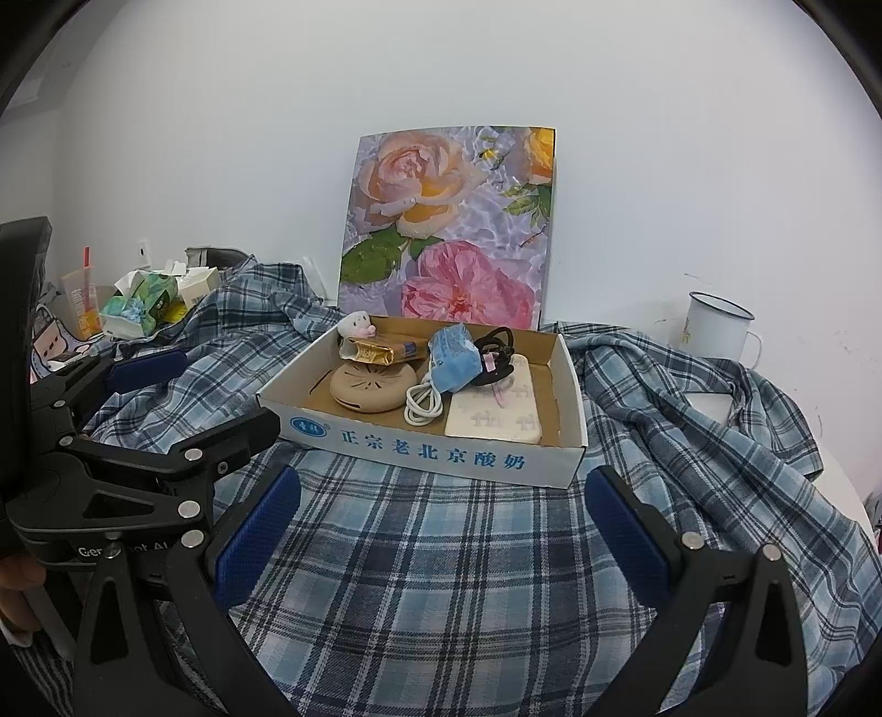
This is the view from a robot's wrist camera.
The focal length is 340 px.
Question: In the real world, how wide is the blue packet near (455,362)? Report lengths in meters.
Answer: Roughly 0.042 m.

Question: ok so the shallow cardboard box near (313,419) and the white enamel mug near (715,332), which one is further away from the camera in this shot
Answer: It would be the white enamel mug.

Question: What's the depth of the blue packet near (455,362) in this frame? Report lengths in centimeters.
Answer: I'd estimate 27.9 cm.

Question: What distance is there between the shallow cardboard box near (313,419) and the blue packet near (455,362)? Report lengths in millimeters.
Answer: 121 mm or so.

